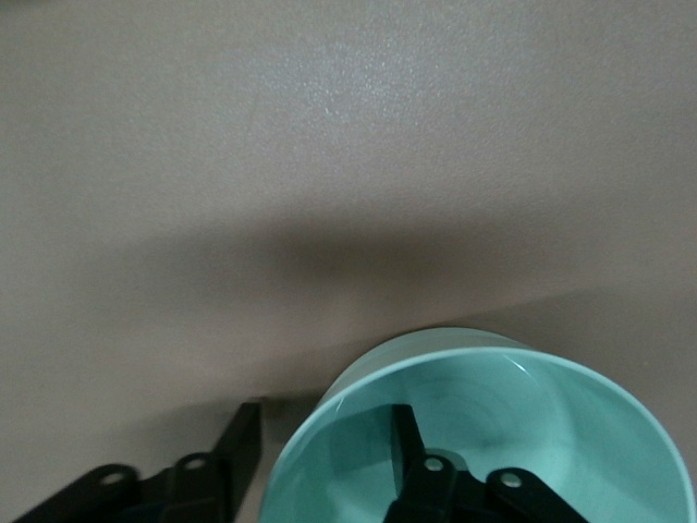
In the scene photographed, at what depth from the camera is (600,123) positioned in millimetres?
130

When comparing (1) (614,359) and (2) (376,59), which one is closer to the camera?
(2) (376,59)

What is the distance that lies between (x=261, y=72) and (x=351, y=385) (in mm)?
96

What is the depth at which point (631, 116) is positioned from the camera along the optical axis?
130 mm

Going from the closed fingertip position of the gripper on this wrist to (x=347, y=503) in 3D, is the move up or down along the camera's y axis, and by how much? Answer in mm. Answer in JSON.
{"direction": "down", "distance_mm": 30}

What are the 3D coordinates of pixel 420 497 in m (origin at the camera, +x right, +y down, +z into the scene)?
(0.016, 0.053, 0.096)

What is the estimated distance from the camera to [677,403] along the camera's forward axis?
15.1cm

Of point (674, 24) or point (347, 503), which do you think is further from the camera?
point (347, 503)

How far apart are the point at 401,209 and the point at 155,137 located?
0.269ft

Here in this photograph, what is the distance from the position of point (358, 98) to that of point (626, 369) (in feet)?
0.43

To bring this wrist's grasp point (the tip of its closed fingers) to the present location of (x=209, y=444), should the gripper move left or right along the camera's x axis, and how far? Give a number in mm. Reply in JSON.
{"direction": "left", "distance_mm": 43}

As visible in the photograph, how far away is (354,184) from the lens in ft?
0.45

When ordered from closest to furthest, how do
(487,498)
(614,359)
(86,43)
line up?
(487,498), (86,43), (614,359)

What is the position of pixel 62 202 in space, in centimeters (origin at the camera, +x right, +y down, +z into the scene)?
(-9.6, -2.1, 13.9)

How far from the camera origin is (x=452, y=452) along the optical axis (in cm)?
15.7

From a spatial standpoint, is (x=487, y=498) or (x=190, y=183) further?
(x=190, y=183)

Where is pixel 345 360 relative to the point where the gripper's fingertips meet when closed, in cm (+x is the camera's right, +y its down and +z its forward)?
(0.8, -2.9, -1.4)

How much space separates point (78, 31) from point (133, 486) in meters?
0.13

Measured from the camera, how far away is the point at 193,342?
14.9cm

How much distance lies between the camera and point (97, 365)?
15.2 cm

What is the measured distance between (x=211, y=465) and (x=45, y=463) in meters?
0.10

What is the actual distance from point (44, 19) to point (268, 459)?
0.537 feet

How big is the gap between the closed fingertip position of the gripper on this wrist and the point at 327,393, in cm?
3.1

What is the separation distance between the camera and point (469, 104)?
13.0 cm

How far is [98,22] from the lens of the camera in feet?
0.41

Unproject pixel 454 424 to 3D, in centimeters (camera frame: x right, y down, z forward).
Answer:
(3.8, 5.9, 15.6)

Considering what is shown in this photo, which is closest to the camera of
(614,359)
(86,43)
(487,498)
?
(487,498)
